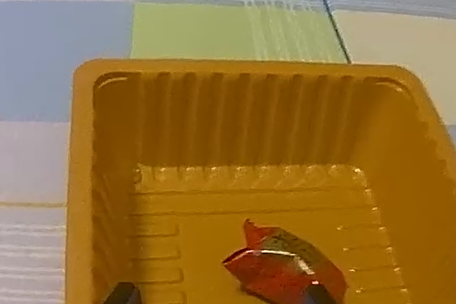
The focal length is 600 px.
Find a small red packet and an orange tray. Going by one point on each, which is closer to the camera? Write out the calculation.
Small red packet: at (277, 264), depth ≈ 29.9 cm
Orange tray: at (344, 158), depth ≈ 39.4 cm
Comparison: 29.9 < 39.4
Closer: small red packet
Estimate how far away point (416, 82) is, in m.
0.368
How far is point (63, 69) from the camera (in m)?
0.432
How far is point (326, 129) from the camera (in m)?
0.380
